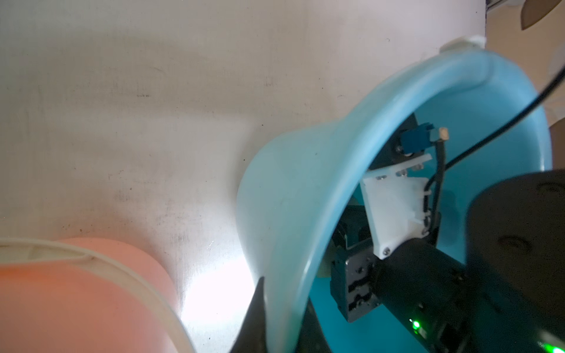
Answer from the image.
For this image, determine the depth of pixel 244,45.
~24.7 centimeters
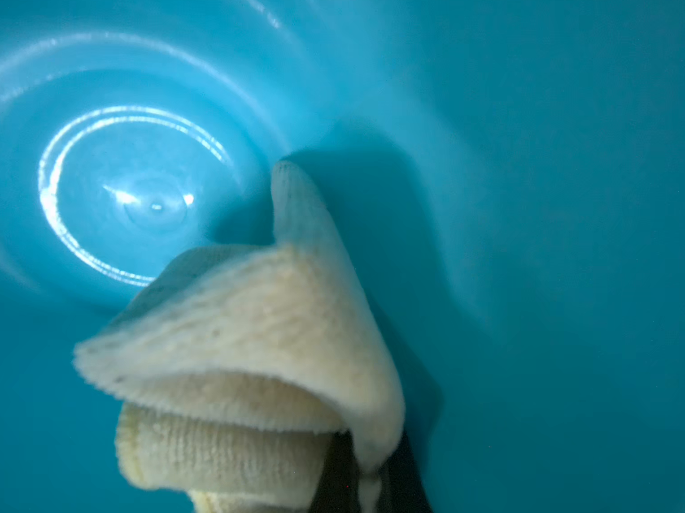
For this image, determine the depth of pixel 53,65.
~9.4 centimeters
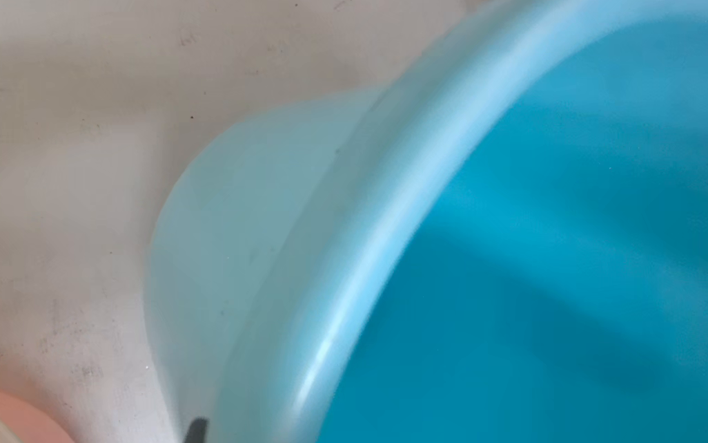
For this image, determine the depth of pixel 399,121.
~6.7 centimeters
